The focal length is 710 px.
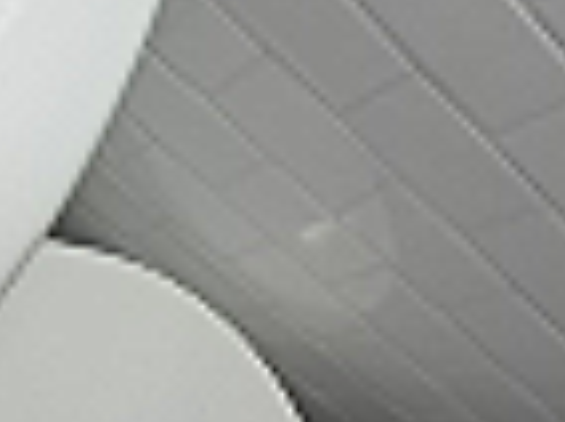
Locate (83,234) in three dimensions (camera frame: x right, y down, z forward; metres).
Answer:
(-0.213, 0.025, 0.742)

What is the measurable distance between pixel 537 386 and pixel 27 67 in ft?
1.605

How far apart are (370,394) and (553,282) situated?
23.2 cm

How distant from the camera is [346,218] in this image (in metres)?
0.581

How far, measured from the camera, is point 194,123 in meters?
0.584

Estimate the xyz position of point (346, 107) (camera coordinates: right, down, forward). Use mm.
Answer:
(43, -73, 523)

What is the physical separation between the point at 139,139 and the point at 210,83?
0.104 metres

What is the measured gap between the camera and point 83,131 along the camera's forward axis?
0.917 ft

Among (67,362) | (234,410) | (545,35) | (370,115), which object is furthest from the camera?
(234,410)

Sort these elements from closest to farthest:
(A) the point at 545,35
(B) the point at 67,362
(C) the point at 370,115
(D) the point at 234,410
(A) the point at 545,35 < (C) the point at 370,115 < (B) the point at 67,362 < (D) the point at 234,410

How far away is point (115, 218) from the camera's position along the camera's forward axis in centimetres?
70.4

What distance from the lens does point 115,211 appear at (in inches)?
27.43

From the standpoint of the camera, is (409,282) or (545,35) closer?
(545,35)

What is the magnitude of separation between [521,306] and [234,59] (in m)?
0.280

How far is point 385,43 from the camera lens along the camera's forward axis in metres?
0.485

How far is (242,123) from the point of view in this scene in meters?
0.566

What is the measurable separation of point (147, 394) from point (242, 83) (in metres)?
0.319

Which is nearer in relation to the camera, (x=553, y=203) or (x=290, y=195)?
(x=553, y=203)

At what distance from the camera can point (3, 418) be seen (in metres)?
0.568

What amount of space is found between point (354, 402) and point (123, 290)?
9.96 inches

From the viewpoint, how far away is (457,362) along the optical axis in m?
0.626

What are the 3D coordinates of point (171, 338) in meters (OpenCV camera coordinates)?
(-0.114, 0.130, 0.717)

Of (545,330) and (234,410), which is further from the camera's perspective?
(234,410)
